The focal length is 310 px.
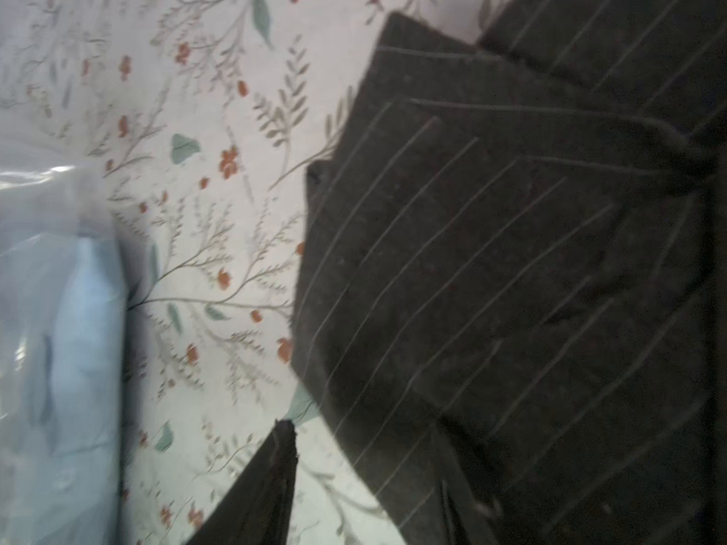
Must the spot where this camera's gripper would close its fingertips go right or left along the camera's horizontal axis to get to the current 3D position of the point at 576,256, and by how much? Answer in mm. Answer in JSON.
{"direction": "right", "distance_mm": 54}

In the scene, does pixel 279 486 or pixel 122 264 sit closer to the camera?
pixel 279 486

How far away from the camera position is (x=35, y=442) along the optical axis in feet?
0.618

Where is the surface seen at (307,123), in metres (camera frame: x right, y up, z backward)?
(-0.026, 0.065, -0.141)

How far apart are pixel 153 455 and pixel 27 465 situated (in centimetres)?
6.4

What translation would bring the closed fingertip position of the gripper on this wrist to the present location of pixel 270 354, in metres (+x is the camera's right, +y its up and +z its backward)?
(-0.049, 0.010, -0.061)

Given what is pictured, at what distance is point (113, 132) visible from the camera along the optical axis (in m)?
0.233

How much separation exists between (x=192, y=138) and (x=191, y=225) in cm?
4.9

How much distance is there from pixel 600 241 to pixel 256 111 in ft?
0.517

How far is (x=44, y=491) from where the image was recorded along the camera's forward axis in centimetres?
19.2

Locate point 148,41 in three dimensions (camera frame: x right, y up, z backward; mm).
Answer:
(-148, 148, -207)

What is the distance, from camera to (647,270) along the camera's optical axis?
2.74 inches

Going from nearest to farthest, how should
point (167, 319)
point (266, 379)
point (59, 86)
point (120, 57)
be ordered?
point (266, 379), point (167, 319), point (120, 57), point (59, 86)

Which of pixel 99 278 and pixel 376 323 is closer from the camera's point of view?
pixel 376 323

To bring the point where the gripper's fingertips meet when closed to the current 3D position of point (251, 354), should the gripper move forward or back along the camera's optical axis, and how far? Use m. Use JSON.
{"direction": "forward", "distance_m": 0.068}

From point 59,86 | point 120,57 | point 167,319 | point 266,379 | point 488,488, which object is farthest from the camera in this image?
point 59,86

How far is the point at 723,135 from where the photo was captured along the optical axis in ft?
0.205

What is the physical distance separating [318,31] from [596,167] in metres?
0.127

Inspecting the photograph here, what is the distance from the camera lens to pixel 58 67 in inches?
11.13

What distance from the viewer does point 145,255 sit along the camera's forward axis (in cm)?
21.4

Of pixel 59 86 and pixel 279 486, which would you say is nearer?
pixel 279 486

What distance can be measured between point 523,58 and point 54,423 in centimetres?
30.2

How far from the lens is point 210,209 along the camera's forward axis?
177 mm

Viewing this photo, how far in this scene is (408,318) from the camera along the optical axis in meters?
0.100

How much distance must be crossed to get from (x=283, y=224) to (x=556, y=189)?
0.115m

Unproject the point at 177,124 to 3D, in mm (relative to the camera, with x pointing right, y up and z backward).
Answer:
(-118, 88, -192)

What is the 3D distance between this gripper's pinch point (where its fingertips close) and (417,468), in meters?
0.019
